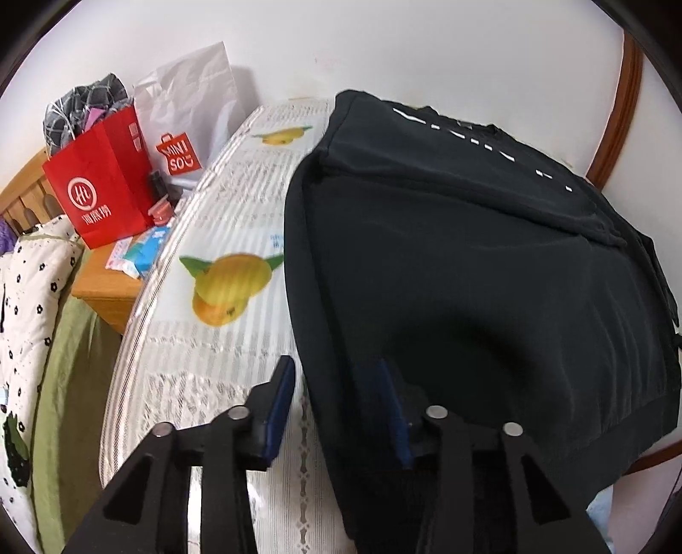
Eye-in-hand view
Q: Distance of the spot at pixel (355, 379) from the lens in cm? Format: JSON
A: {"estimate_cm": 12.7}
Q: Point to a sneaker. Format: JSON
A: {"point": null}
